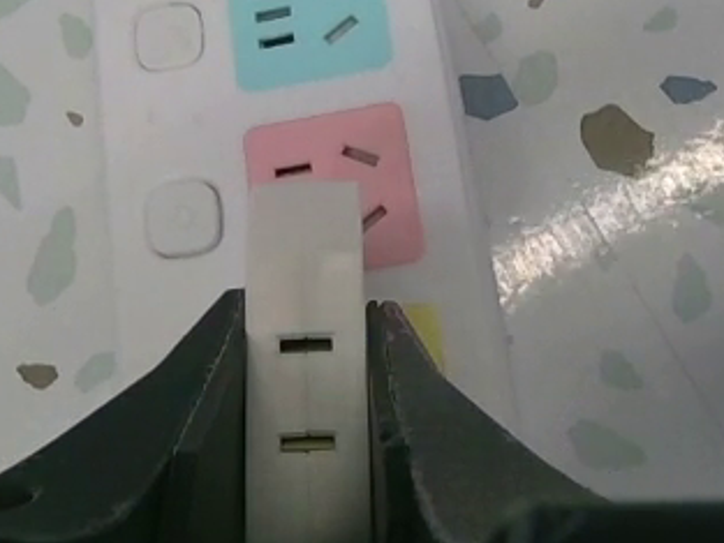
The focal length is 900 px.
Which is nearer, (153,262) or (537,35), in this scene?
(153,262)

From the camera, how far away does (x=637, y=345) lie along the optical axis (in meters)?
0.198

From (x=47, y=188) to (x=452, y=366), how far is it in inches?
4.51

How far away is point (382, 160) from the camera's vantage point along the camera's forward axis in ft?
0.594

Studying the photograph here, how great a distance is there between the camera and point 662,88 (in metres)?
0.205

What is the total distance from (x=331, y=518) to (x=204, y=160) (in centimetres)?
9.2

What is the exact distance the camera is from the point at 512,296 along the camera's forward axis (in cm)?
20.4

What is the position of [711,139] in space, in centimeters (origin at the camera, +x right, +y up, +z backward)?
(7.9, 3.0, -20.2)

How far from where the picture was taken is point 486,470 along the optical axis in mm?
81

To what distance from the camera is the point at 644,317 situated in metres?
0.199

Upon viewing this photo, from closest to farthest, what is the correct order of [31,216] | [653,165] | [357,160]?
[357,160], [653,165], [31,216]

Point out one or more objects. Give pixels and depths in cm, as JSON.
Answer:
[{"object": "table", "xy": [697, 186], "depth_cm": 20.1}]

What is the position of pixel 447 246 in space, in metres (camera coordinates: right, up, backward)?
(0.017, 0.005, -0.177)

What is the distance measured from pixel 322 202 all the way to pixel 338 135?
5.5 centimetres

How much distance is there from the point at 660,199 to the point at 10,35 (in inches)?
6.68

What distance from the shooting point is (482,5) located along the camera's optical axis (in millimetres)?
215

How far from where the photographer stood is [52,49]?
0.755 feet

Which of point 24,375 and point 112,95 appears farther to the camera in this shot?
point 24,375
